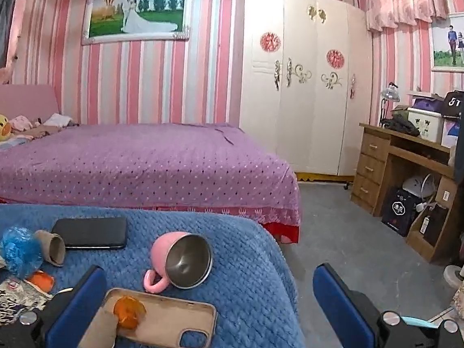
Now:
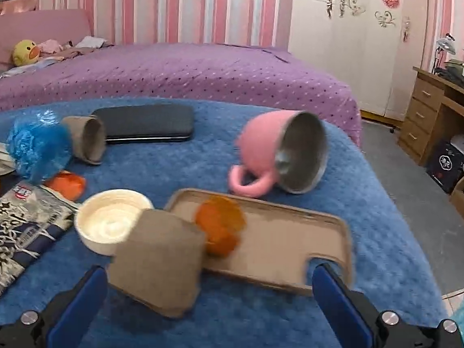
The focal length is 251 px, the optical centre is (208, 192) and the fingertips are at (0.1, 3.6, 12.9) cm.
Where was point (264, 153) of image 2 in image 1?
[161, 264]
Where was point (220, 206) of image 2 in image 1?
[127, 301]
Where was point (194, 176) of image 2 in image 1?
[123, 277]
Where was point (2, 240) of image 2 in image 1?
[4, 315]
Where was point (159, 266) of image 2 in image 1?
[93, 333]
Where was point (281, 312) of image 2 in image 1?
out of view
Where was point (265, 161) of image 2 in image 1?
[162, 270]
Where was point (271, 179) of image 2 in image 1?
[167, 281]
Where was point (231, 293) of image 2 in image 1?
out of view
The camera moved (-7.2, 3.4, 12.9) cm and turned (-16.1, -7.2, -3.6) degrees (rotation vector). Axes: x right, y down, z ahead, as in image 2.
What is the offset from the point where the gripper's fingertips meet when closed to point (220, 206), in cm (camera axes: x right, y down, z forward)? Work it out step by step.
Match in image 1: (127, 301)
Lens distortion: too large to triangulate
Depth ≈ 16.5 cm
Right of the camera = (x - centre x) · depth / focal length = (220 - 208) · 16.5 / 251 = 0.8 cm
Down from the camera = (y - centre y) · depth / focal length = (206 - 192) · 16.5 / 251 = 0.9 cm
From the fingertips = (right, down, depth) - fingertips = (0.8, 0.9, 16.5) - (0.1, 3.6, 12.9) = (0.7, -2.7, 3.6) cm
Would closing now pinch that exact spot? no
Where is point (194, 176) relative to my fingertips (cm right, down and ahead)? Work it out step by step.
Match in image 1: (123, 277)
Lens distortion: too large to triangulate
Depth ≈ 24.9 cm
Right of the camera = (x - centre x) · depth / focal length = (194 - 208) · 24.9 / 251 = -1.4 cm
Down from the camera = (y - centre y) · depth / focal length = (176 - 192) · 24.9 / 251 = -1.6 cm
From the fingertips = (right, down, depth) - fingertips = (-1.4, -1.6, 24.9) - (0.1, 3.6, 12.9) = (-1.5, -5.2, 12.0) cm
Would closing now pinch that exact spot? no
